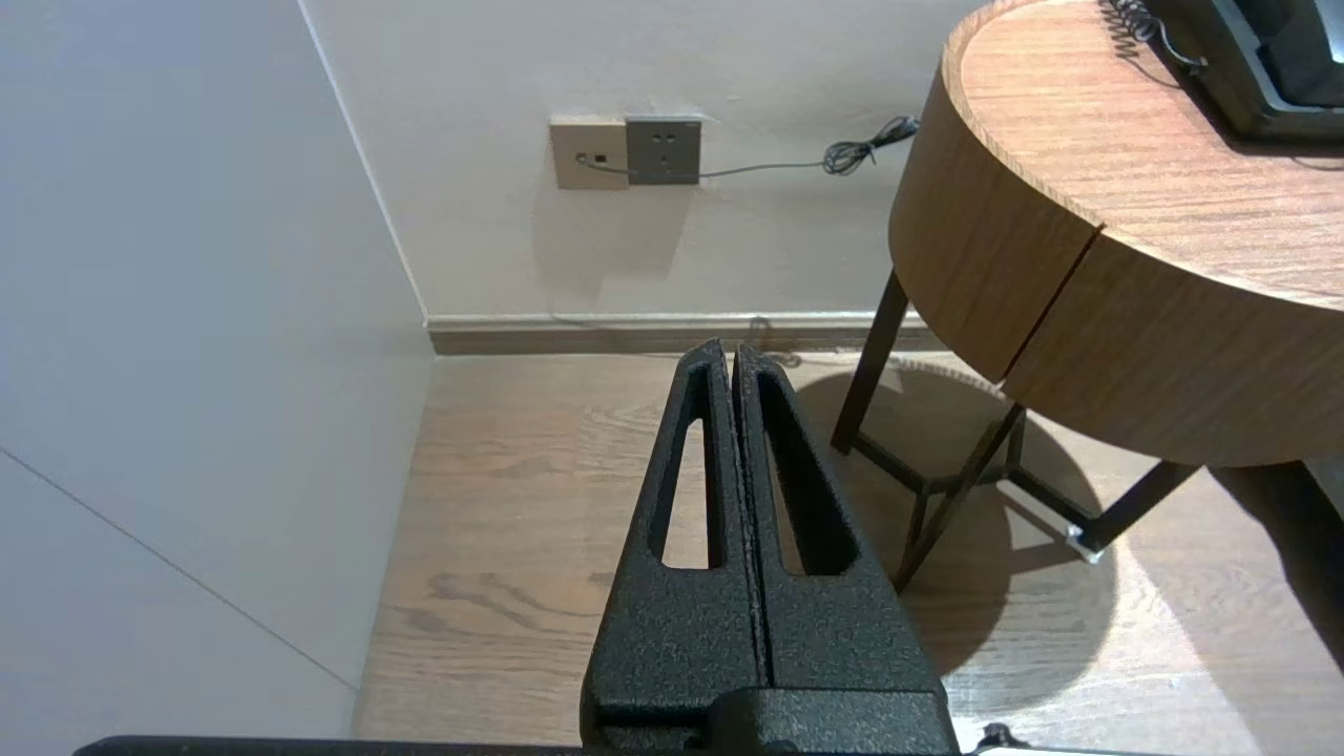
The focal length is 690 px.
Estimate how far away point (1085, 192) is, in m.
0.423
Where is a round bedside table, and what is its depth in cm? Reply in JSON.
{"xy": [1103, 158], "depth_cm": 44.8}
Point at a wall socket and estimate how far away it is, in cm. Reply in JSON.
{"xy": [662, 149], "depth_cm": 81.1}
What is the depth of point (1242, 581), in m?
0.886
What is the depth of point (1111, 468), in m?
0.986
